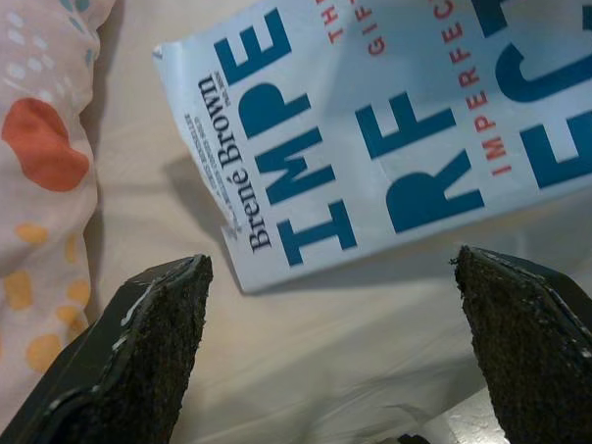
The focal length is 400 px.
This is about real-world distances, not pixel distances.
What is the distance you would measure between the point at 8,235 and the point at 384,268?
0.170 metres

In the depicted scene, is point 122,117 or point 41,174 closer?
point 41,174

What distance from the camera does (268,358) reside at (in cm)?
20.0

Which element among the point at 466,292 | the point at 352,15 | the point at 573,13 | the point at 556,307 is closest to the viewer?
the point at 556,307

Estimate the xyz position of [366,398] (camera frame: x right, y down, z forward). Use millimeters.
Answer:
(41, 103, 233)

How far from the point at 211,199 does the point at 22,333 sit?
0.422ft

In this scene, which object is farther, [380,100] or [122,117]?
[122,117]

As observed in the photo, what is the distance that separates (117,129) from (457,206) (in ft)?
0.811

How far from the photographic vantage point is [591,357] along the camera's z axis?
0.060 meters

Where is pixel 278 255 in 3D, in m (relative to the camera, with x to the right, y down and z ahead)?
(-0.009, 0.018, 0.212)

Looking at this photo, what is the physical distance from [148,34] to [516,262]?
37.7 centimetres

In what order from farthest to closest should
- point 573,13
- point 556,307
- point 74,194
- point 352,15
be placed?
point 74,194 > point 352,15 > point 573,13 > point 556,307

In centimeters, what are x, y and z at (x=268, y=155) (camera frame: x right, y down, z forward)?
(-1.4, -3.4, 20.4)

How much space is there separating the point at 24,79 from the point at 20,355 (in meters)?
0.139

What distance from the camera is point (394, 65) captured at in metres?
0.178

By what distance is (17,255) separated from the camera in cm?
15.5

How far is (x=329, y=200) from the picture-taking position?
7.81 inches

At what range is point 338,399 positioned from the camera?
8.72 inches

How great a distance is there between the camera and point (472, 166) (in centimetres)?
17.3

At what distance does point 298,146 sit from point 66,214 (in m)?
0.118

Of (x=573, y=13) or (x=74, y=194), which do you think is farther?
(x=74, y=194)

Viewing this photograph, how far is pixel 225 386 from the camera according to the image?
197 mm

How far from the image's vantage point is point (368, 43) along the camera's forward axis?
18.1 centimetres
